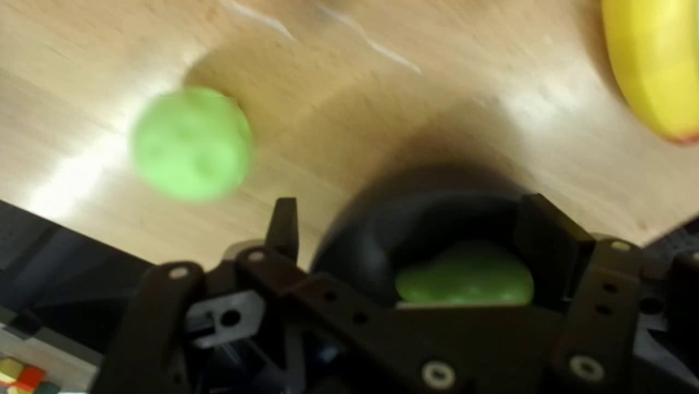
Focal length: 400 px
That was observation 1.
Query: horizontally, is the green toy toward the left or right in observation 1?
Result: Left.
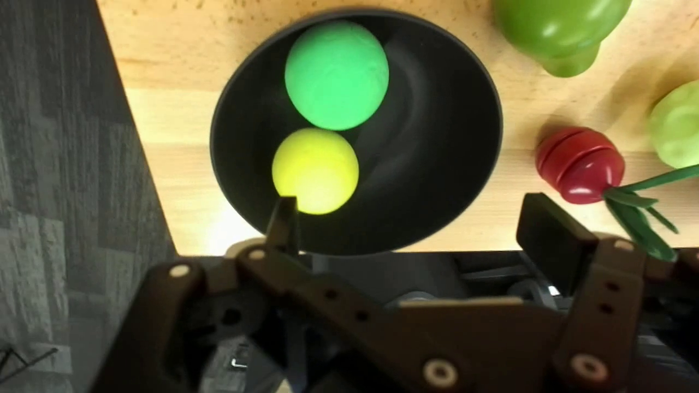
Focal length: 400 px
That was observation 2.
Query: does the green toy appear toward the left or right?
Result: Right.
